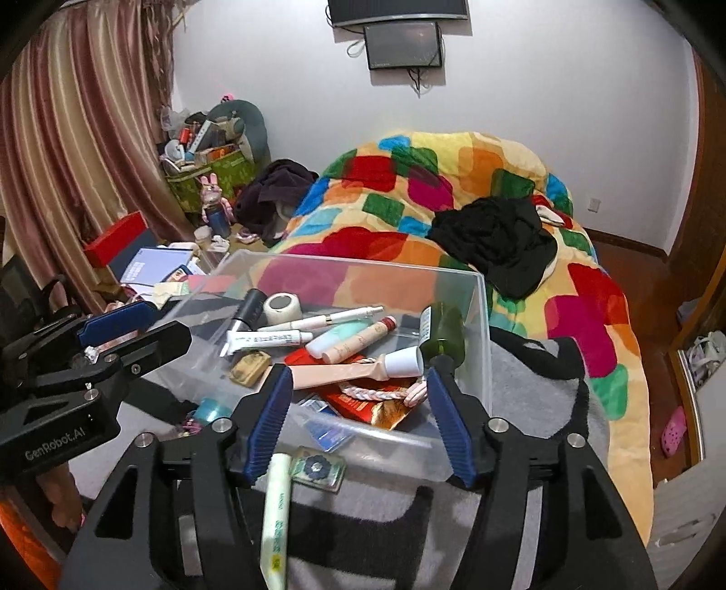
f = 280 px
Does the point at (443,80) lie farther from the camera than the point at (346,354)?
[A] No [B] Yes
B
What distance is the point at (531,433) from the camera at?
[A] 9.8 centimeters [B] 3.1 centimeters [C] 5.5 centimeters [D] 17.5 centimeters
D
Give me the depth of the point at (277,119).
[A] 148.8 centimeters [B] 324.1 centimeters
A
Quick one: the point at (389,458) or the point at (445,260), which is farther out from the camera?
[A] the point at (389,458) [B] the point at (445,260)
B
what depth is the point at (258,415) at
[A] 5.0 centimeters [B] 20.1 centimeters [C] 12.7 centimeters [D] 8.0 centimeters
D
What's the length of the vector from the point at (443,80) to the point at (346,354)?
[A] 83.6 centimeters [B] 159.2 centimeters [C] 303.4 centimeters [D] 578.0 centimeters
B
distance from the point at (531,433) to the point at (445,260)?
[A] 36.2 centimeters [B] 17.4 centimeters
A
